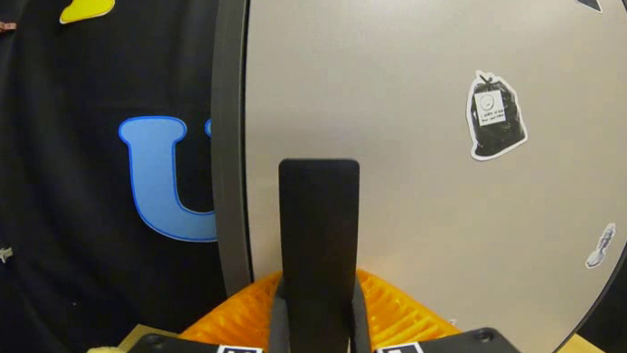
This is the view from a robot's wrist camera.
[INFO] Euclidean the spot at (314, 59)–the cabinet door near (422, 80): 5 cm.
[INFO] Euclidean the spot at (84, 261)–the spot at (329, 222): 72 cm.
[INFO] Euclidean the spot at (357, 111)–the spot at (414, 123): 3 cm.
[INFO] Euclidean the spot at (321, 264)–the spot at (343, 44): 11 cm.
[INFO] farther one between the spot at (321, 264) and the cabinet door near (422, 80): The cabinet door near (422, 80).
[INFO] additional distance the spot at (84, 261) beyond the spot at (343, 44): 39 cm.
